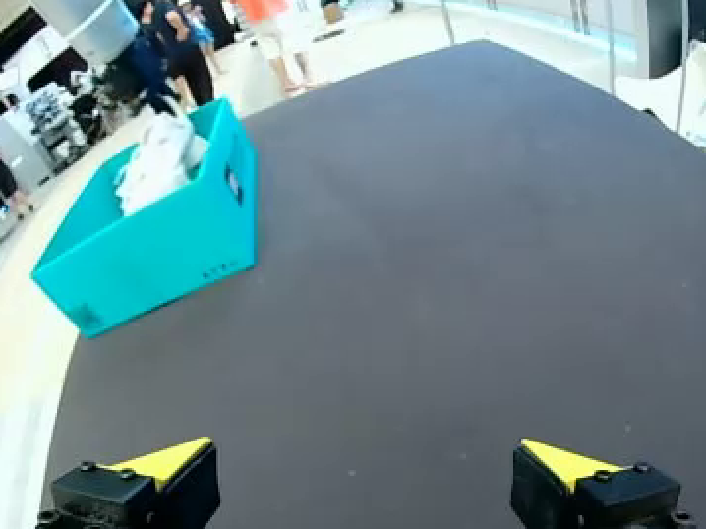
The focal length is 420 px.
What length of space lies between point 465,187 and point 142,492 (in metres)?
0.495

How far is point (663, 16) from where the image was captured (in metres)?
1.284

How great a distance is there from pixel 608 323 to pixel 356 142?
51.0cm

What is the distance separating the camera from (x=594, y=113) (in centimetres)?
55.9

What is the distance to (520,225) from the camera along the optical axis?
0.427 meters

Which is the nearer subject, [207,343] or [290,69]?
[207,343]

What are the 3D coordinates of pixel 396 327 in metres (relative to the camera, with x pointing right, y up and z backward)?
(0.040, -0.058, -0.379)

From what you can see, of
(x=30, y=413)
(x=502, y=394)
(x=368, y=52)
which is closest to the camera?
(x=502, y=394)

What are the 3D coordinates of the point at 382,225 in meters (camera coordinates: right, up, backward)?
(0.035, 0.047, -0.499)

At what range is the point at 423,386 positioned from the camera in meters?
0.325

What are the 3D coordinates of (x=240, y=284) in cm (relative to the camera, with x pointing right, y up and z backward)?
(-13.8, -2.3, -50.0)

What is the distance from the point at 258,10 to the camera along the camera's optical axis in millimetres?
3071

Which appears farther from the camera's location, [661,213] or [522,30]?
[522,30]

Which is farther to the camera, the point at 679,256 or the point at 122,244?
the point at 122,244

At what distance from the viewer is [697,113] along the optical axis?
1080 mm

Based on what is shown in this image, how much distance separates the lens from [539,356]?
1.014ft

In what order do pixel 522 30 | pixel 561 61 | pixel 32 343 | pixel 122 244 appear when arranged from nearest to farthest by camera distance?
pixel 122 244, pixel 32 343, pixel 561 61, pixel 522 30

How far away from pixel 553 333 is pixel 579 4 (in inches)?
159.52

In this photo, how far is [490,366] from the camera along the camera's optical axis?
31.8cm

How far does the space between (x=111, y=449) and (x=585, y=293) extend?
51.1 centimetres

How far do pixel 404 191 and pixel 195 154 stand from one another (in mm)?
326

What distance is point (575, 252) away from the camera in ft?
1.227

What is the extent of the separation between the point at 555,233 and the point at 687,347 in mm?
186
